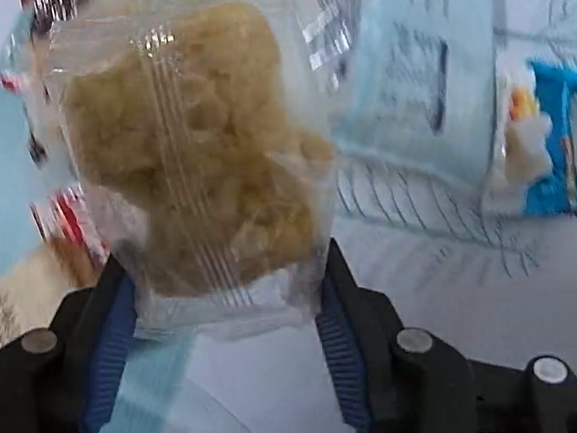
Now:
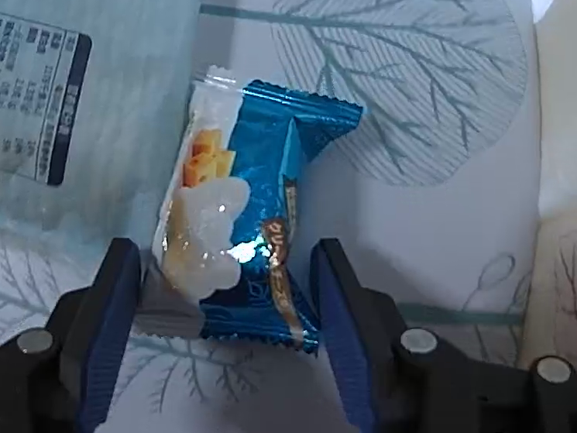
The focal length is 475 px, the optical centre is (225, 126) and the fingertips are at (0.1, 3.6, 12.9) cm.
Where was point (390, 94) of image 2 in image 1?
out of view
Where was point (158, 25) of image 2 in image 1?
[478, 37]
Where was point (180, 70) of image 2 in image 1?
[490, 66]
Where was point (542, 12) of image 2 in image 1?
out of view
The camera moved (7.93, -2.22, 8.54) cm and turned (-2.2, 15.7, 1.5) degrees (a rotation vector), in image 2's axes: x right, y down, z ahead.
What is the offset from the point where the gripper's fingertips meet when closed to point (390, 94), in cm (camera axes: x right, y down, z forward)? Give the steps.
Match in image 1: out of view, so can't triangulate
Depth ≈ 14.1 cm
Right of the camera ≈ 5.1 cm
Down from the camera ≈ -1.0 cm
Offset = (right, down, depth) − fingertips = (5.1, -1.0, 14.1) − (0.1, 3.6, 12.9) = (5.0, -4.6, 1.2) cm
Is that point where the fingertips would close? no
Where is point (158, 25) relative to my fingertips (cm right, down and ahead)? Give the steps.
Match in image 1: (478, 37)
Lens distortion: too large to triangulate
Depth ≈ 13.5 cm
Right of the camera = (x − centre x) × depth ÷ focal length = (158 − 225) × 13.5 ÷ 475 = -1.9 cm
Down from the camera = (y − centre y) × depth ÷ focal length = (25 − 126) × 13.5 ÷ 475 = -2.9 cm
Offset = (right, down, depth) − fingertips = (-1.9, -2.9, 13.5) − (0.1, 3.6, 12.9) = (-2.0, -6.5, 0.6) cm
Is that point where the fingertips would close? no
